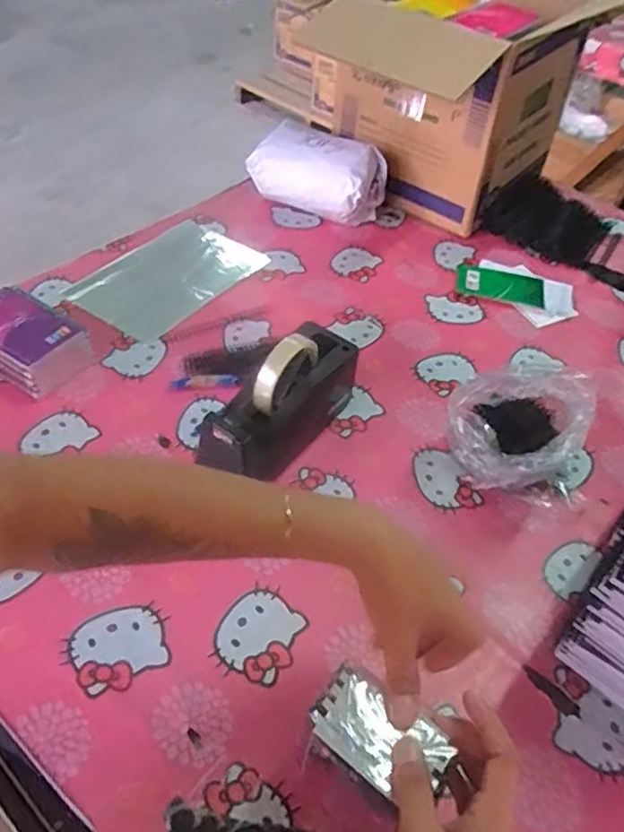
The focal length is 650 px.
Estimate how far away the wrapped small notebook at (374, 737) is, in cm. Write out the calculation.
Edges: (321, 695), (447, 789)
Real span: about 10.2 cm
Apparent span = sqrt((447 - 321)^2 + (789 - 695)^2) = 157 px
Distance = focal length * real span / apparent span = 650 * 10.2 / 157 = 42.2 cm
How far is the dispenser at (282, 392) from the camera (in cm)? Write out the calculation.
Edges: (185, 363), (357, 363)
Real span: about 18.4 cm
Apparent span = 357 - 185 = 172 px
Distance = focal length * real span / apparent span = 650 * 18.4 / 172 = 69.5 cm
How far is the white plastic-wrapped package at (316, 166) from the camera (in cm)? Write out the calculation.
Edges: (248, 156), (384, 198)
Real span: about 23.0 cm
Apparent span = sqrt((384 - 248)^2 + (198 - 156)^2) = 142 px
Distance = focal length * real span / apparent span = 650 * 23.0 / 142 = 105.3 cm
